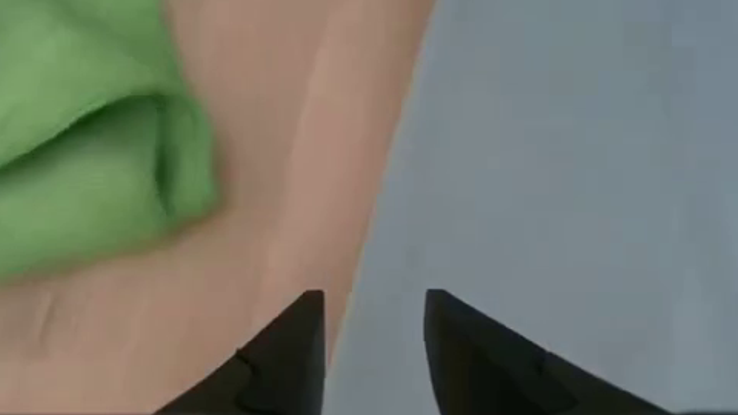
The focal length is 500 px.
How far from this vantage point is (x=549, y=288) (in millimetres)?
176

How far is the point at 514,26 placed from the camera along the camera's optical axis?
0.638 feet

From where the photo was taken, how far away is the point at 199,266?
6.54 inches

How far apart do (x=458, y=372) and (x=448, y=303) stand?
0.016m

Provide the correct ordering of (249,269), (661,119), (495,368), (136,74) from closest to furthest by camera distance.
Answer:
(495,368) → (136,74) → (249,269) → (661,119)

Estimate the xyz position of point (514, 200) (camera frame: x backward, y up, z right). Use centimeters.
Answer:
(-18.1, 0.2, 5.1)

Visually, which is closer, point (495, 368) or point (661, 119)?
point (495, 368)

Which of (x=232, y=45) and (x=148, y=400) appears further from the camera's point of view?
(x=232, y=45)

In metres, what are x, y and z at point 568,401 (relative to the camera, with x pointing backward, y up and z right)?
(-0.061, -0.024, 0.024)

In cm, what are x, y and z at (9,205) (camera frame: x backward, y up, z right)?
(-14.4, 0.1, -11.0)

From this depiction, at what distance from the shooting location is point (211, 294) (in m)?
0.165

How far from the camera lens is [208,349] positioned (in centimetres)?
16.1

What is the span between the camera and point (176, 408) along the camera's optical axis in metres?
0.058

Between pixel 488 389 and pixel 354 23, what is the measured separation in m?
0.152

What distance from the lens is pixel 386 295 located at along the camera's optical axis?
17.0 cm

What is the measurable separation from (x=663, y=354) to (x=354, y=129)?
13.2 cm

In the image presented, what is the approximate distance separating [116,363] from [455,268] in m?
0.119

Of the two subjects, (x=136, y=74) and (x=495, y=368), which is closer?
(x=495, y=368)

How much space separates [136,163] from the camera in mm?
148

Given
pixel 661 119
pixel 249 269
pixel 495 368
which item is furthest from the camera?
pixel 661 119

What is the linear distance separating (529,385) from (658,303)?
13.8 cm

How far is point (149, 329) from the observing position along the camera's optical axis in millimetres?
161

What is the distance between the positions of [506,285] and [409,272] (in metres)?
0.034
